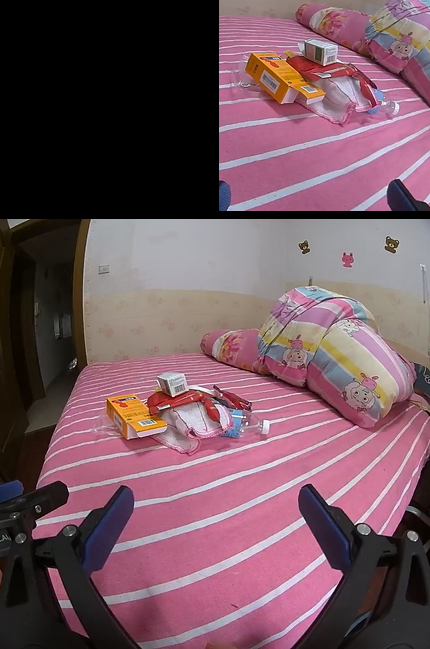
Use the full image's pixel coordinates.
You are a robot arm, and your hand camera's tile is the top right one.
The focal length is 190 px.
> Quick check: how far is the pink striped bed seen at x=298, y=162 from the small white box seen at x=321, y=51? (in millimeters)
It comes to 236 mm.
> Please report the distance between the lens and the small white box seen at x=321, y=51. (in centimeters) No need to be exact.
The camera is 39 cm from the small white box seen at x=321, y=51.
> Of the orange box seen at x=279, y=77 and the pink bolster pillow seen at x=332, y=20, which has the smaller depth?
Closer: the orange box
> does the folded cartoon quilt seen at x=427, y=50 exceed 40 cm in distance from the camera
yes
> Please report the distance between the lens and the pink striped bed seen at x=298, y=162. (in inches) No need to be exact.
10 in or so.
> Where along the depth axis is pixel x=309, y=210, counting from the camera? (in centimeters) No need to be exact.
About 20 cm.
